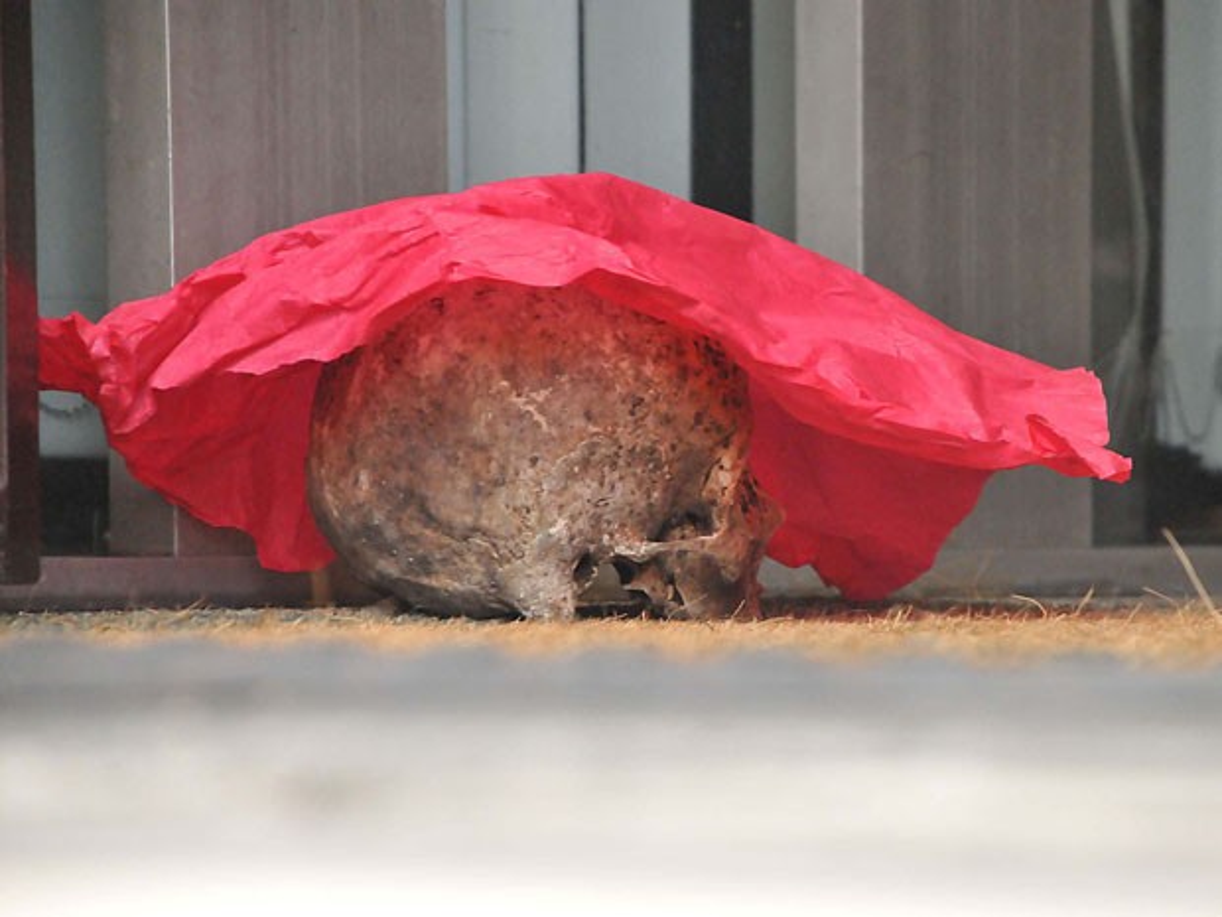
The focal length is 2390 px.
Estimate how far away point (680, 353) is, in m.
0.91
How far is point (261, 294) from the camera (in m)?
0.88
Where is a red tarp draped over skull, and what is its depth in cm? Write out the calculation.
Location: (617, 239)
Opposite edges: (42, 326), (1098, 405)
Apparent size = √((1098 - 42)² + (405 - 326)²) = 1059 px
Real size ≈ 40.3 cm
Depth = focal length · real size / apparent size = 2390 · 40.3 / 1059 = 91.0 cm
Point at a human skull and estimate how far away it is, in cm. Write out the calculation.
Location: (539, 458)
Opposite edges: (314, 430), (775, 509)
Apparent size = √((775 - 314)² + (509 - 430)²) = 468 px
Real size ≈ 17.7 cm
Depth = focal length · real size / apparent size = 2390 · 17.7 / 468 = 90.4 cm
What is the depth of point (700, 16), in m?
1.16
